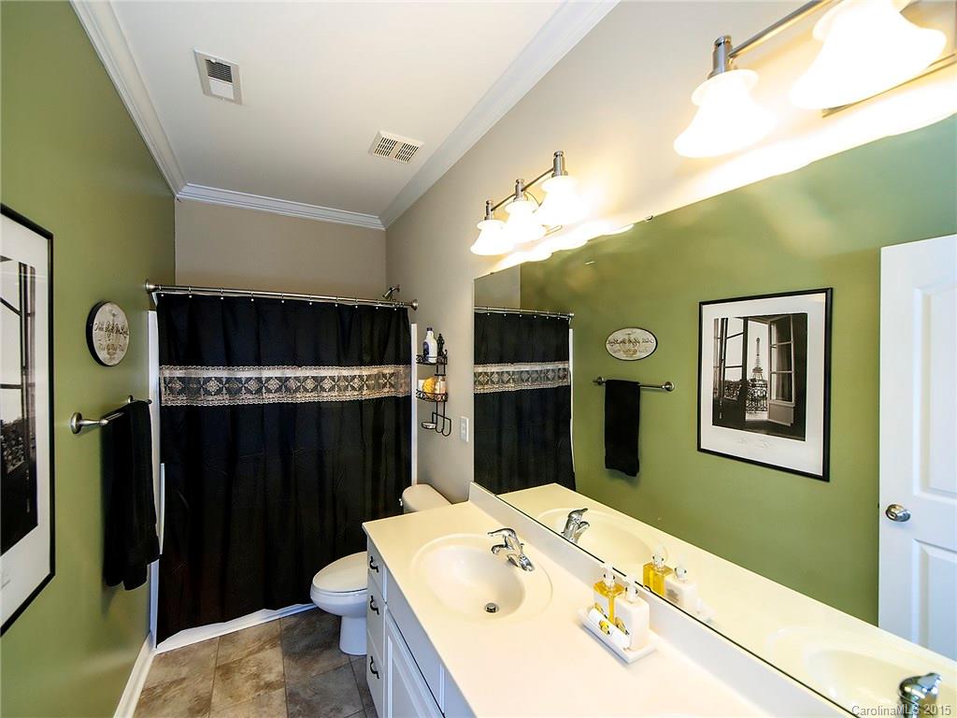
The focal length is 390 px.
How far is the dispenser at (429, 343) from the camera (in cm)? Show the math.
Edge pixels: (431, 327), (429, 363)
Physical size ≈ 21.8 cm
Apparent size = √((431 − 429)² + (363 − 327)²) = 36 px
Depth = focal length × physical size / apparent size = 390 × 21.8 / 36 = 236.2 cm
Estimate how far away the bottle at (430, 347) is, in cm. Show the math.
Edge pixels: (431, 327), (429, 363)
Physical size ≈ 21.8 cm
Apparent size = √((431 − 429)² + (363 − 327)²) = 36 px
Depth = focal length × physical size / apparent size = 390 × 21.8 / 36 = 236.2 cm
